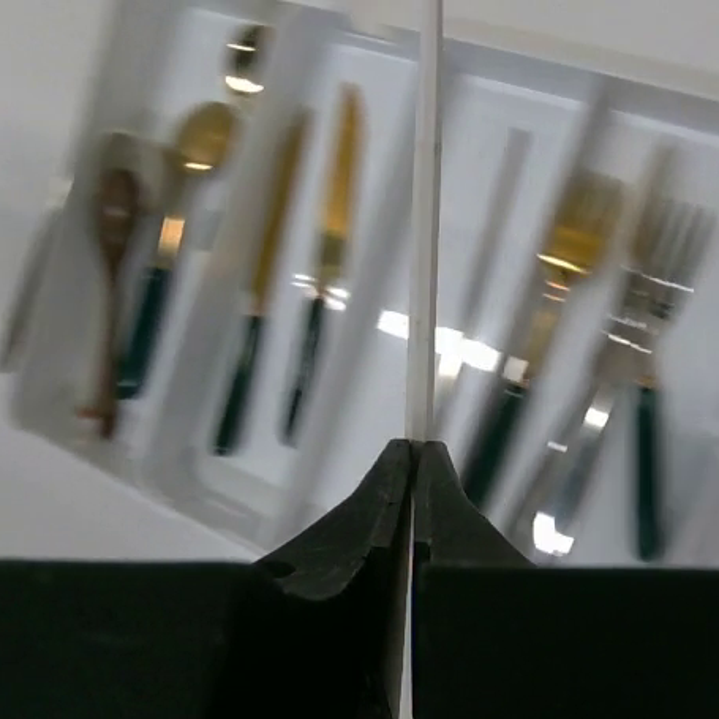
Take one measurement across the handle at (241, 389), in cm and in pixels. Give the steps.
Real size: about 8.0 cm
Edges: (224, 455), (260, 317)
Size in the image = sqrt((260 - 224)^2 + (455 - 317)^2) = 143 px
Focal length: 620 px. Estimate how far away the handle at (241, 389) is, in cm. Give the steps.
Depth = focal length * real size / size in the image = 620 * 8.0 / 143 = 34.7 cm
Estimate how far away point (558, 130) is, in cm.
29.9
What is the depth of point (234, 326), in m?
0.35
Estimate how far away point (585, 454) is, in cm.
29.7
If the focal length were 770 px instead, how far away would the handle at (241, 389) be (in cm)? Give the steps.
Depth = focal length * real size / size in the image = 770 * 8.0 / 143 = 43.1 cm
